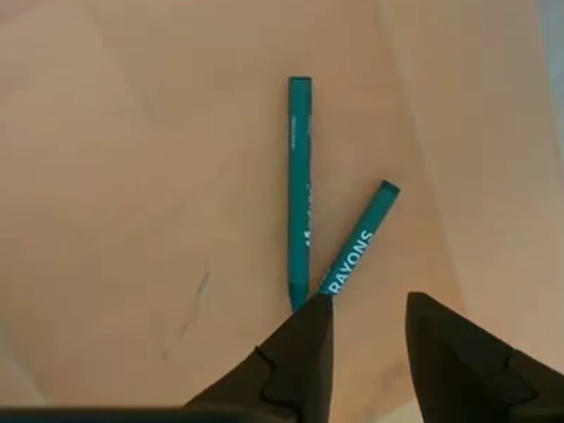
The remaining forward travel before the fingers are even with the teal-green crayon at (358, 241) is 2.6 inches.
